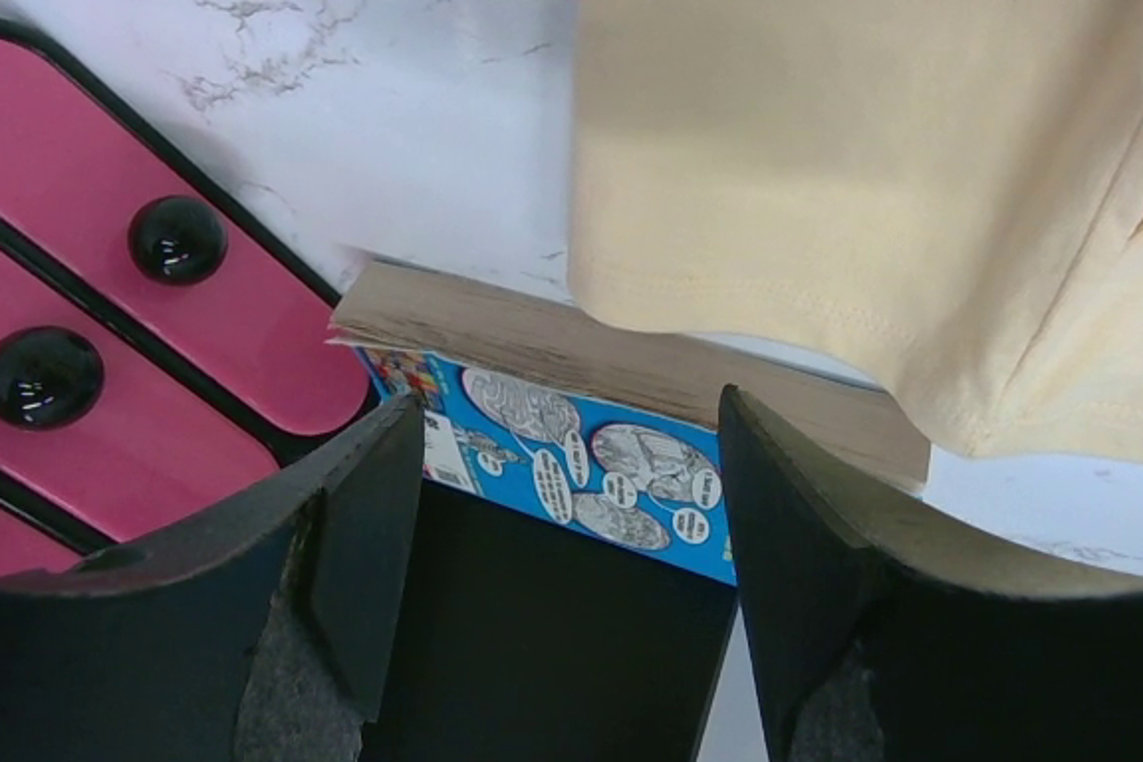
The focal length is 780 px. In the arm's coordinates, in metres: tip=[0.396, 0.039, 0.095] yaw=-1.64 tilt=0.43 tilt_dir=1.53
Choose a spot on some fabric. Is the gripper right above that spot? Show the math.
Fabric: at (889, 78)
Going straight down, the gripper lands at: (688, 181)
Error right in the image ≈ 0.037 m
Error up in the image ≈ 0.035 m
Image right, in the arm's axes = (cos(yaw), sin(yaw)) = (cos(-1.64), sin(-1.64)) = (-0.069, -0.998)
Image up, in the arm's axes = (-sin(yaw), cos(yaw)) = (0.998, -0.069)
Move = error right · image right + error up · image up = 0.037 · (-0.069, -0.998) + 0.035 · (0.998, -0.069) = (0.032, -0.039) m
Goal = tip + move = (0.396, 0.039) + (0.032, -0.039) = (0.428, 0.000) m
Length of the move = √(0.032² + (-0.039)²) = 0.050 m
Lined up (within 0.02 m)? 0.050 ≥ 0.02, so no
